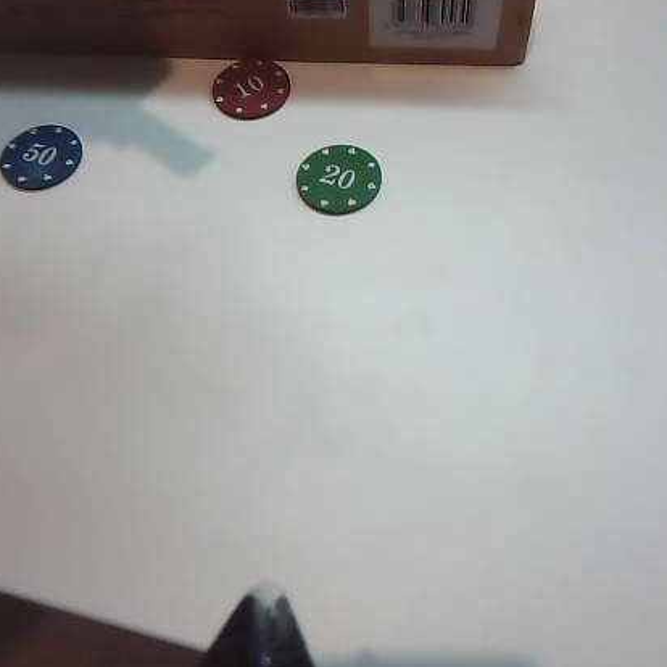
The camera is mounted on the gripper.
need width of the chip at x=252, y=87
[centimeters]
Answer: ~3.9 centimeters
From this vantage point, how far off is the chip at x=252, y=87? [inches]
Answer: ~14.2 inches
